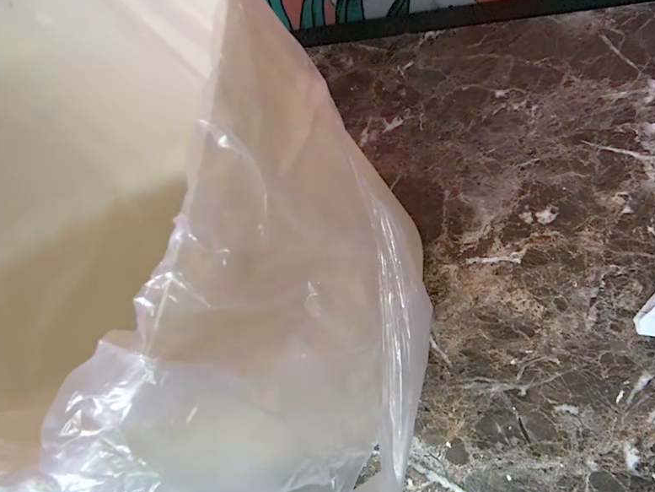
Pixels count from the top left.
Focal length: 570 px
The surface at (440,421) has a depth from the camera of 398 millimeters.
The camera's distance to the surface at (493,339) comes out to 396 millimeters.
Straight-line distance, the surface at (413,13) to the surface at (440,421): 359 millimeters.
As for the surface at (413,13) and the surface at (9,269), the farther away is the surface at (413,13).
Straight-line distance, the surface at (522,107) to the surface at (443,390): 217 millimeters.
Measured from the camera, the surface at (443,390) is 403 millimeters away.
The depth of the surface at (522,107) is 437 millimeters.
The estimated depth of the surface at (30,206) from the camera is 363 millimeters.
